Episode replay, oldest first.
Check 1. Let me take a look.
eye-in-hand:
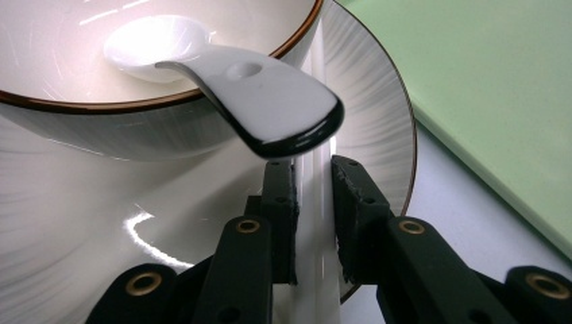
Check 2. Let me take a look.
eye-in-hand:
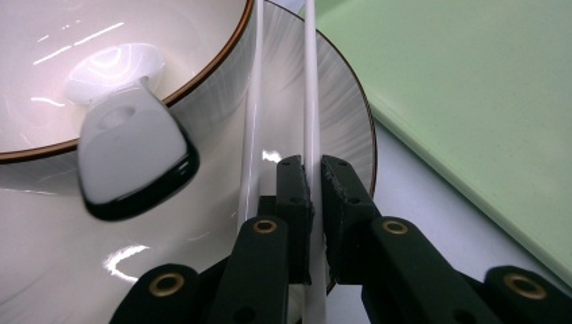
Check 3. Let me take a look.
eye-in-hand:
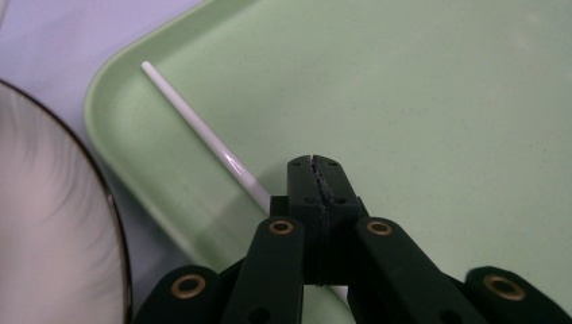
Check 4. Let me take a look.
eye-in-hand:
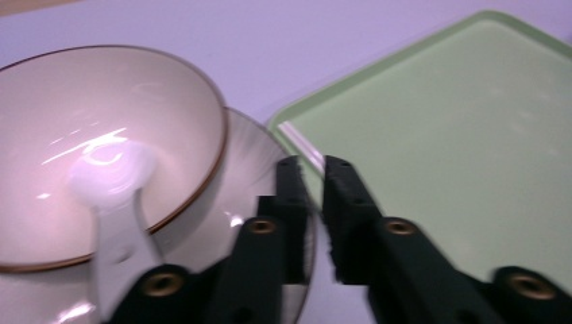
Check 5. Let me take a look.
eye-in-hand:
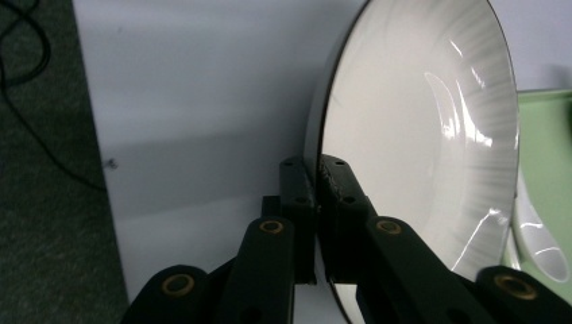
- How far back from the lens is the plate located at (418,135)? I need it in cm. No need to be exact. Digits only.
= 18
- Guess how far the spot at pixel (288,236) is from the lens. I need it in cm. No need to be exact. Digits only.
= 7
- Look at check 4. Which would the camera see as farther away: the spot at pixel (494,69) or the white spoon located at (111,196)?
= spot at pixel (494,69)
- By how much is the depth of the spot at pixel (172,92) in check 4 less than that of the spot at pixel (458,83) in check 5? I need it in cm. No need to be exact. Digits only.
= 3
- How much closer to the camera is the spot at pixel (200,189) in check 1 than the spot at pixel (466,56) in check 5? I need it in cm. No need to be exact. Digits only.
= 5
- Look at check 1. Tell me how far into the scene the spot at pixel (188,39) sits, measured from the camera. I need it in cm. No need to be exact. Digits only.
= 13
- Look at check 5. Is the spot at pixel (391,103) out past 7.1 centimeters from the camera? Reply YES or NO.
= YES.
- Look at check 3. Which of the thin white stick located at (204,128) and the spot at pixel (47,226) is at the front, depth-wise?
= spot at pixel (47,226)
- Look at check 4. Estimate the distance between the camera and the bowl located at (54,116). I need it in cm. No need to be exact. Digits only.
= 15
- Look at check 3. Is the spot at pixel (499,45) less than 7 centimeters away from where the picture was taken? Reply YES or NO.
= NO.
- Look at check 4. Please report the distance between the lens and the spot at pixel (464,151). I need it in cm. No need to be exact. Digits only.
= 23
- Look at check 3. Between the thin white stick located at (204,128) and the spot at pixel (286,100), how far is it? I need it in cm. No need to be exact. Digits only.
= 4
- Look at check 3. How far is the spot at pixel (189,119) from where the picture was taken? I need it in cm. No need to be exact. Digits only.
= 12
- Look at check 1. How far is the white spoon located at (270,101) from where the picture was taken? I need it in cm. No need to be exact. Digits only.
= 5
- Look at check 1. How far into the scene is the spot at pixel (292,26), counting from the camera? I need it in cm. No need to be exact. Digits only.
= 11
